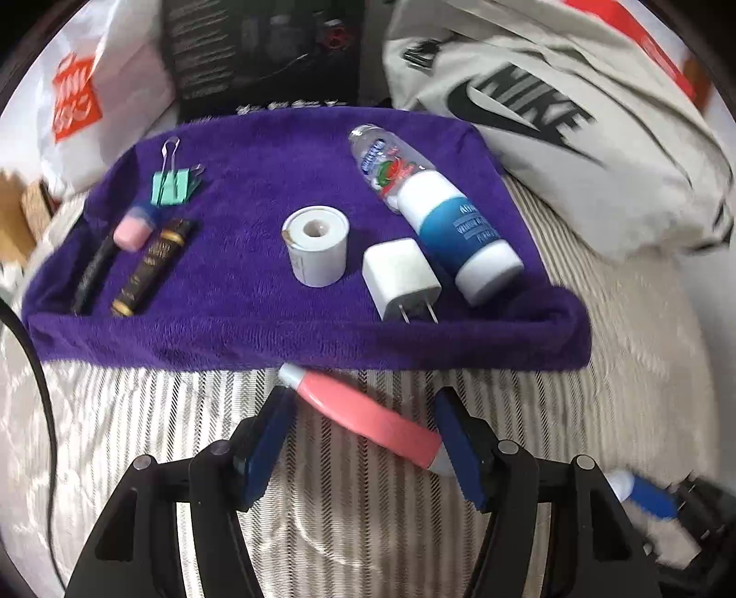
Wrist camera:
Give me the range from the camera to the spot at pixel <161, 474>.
0.060 m
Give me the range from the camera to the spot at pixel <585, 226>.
0.173 m
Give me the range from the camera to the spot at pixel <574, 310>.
0.102 m
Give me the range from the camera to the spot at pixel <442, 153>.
0.197 m
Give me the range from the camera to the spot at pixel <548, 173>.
0.167 m
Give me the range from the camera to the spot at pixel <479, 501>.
0.061 m
